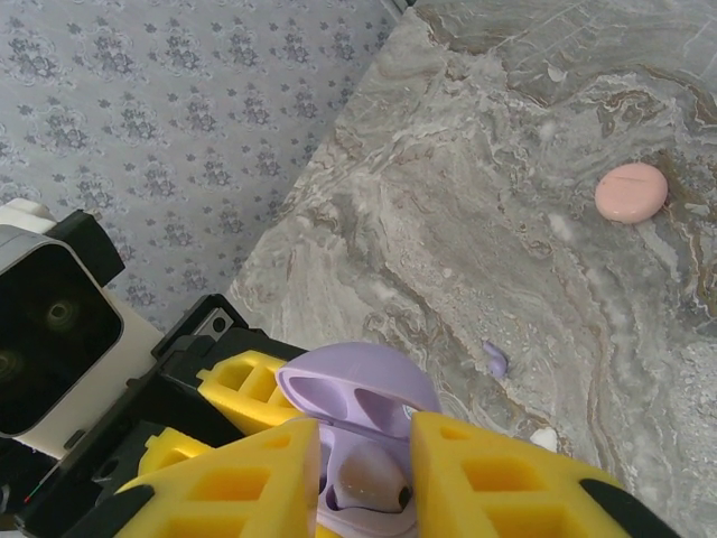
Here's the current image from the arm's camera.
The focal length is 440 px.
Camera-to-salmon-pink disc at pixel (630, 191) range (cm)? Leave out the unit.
33.5
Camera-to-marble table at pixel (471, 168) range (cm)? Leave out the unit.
47.7
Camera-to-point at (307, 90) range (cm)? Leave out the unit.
72.1
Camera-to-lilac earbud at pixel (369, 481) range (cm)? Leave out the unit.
9.7
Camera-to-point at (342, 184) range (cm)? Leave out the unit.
62.3
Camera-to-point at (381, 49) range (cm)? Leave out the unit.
70.1
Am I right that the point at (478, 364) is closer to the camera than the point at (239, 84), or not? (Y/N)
Y
